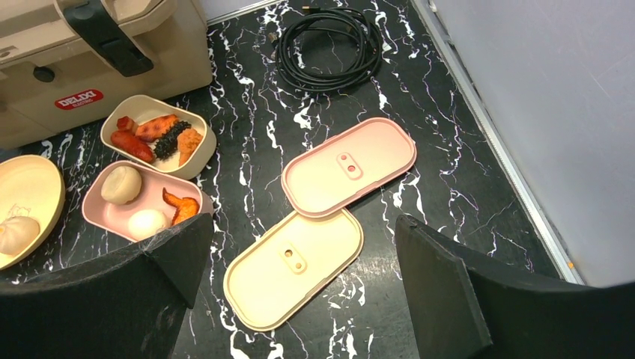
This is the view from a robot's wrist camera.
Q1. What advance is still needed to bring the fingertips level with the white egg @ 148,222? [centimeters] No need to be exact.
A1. 16 cm.

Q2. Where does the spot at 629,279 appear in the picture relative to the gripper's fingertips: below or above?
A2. Below.

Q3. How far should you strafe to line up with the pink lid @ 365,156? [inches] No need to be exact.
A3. Right by 3 in.

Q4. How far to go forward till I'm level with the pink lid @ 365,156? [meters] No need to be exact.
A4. 0.23 m.

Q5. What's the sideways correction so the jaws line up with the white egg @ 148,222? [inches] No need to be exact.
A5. Left by 8 in.

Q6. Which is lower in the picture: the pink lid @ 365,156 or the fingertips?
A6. The fingertips.

